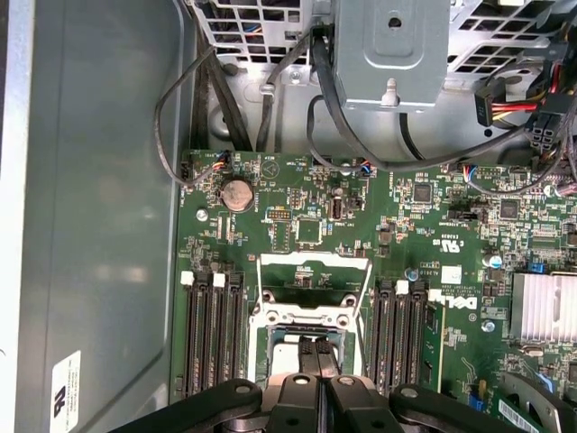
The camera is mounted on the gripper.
Relative to point (69,87), how far back does point (531,30) sit, in centimetres? A rough figure will do. Say it as you would aloud. -> Six centimetres
Range to point (167,364), in centimetres? A rough figure will do. Say it as you would aloud. -> Twenty-four centimetres
What depth would a depth sensor at the camera report for point (572,331), in centimetres? A rough figure will do. Say it as you would aloud. -> Twenty-three centimetres
